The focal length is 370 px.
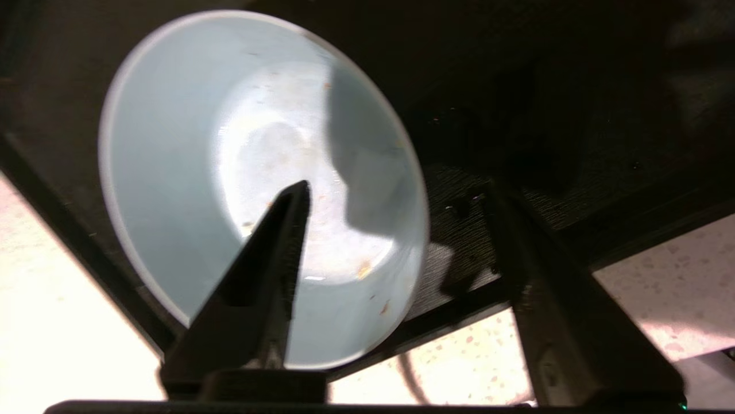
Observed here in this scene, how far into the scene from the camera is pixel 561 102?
141 mm

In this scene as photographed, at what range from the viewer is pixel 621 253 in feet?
0.495

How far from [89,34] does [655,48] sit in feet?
0.842

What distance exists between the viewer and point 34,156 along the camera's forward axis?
23.8cm

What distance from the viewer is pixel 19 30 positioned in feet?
0.670

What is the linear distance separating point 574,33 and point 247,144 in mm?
151

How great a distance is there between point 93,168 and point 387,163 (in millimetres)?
185

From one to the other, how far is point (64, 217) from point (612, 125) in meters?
0.312

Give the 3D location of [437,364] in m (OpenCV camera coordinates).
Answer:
(0.037, 0.083, 0.201)

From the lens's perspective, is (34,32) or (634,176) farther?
(34,32)

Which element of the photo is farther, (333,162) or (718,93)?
(333,162)

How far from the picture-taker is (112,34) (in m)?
0.188

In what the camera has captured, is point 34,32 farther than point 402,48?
Yes

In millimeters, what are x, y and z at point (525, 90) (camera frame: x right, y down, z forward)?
(60, -47, 144)

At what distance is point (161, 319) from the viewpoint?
0.813 feet

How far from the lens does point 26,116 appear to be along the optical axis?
228 mm

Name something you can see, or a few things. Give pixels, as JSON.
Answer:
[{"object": "dish", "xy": [189, 144]}]

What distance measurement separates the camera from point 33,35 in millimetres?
203
